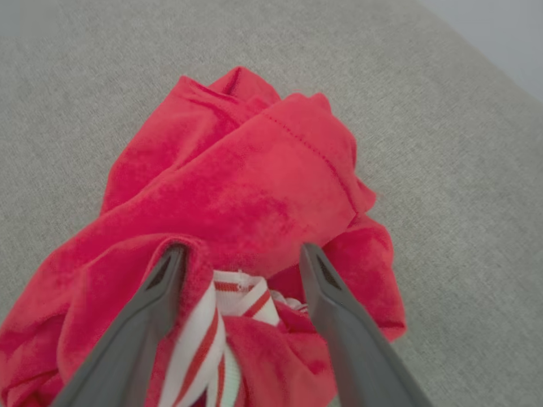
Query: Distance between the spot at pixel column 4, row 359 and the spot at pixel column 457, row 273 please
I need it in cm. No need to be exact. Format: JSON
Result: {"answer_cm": 24}
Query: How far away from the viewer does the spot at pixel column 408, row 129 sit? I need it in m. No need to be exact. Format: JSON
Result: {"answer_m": 0.21}
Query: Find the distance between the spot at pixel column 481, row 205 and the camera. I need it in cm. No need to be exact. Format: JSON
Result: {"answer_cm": 20}
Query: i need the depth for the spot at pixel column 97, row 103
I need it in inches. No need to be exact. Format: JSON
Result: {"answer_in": 8}
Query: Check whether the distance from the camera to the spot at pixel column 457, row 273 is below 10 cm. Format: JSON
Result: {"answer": false}
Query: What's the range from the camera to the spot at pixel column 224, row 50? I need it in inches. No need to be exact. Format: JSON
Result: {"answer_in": 9}
